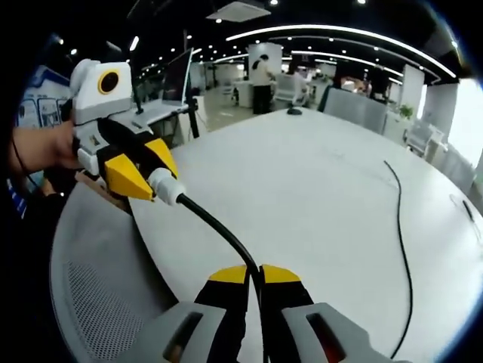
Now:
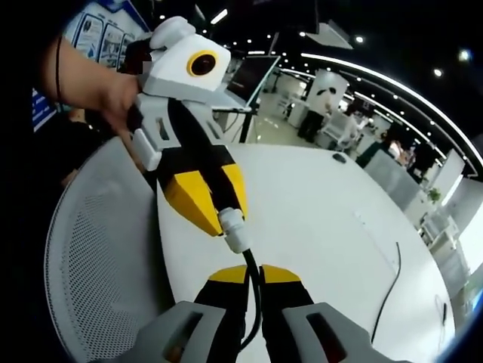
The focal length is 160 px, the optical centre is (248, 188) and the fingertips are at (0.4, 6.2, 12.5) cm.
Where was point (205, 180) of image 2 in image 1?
[131, 158]
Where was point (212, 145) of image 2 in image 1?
[135, 134]
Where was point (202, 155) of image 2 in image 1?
[126, 142]
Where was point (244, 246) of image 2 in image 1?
[175, 193]
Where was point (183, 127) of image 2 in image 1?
[110, 132]
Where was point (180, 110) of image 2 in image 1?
[107, 122]
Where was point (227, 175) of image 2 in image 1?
[150, 148]
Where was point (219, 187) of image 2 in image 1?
[143, 159]
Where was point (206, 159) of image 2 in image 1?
[130, 144]
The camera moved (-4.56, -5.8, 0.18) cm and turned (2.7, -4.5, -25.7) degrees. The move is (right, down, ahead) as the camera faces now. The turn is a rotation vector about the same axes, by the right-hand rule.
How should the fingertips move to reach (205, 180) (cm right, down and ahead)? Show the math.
In image 1: (131, 158)
Lens distortion: too large to triangulate
Depth: about 13.4 cm
Right of the camera = (x - centre x) * depth / focal length = (205 - 248) * 13.4 / 160 = -3.6 cm
Down from the camera = (y - centre y) * depth / focal length = (180 - 188) * 13.4 / 160 = -0.7 cm
From the fingertips = (right, down, depth) - fingertips = (-3.6, -0.7, 13.4) - (0.4, 6.2, 12.5) = (-4.0, -6.9, 0.9) cm
Between the fingers? no
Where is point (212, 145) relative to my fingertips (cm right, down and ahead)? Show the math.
In image 1: (135, 134)
Lens distortion: too large to triangulate
Depth: about 14.1 cm
Right of the camera: about -3.3 cm
Down from the camera: about -3.9 cm
From the fingertips = (right, down, depth) - fingertips = (-3.3, -3.9, 14.1) - (0.4, 6.2, 12.5) = (-3.7, -10.1, 1.6) cm
Between the fingers? no
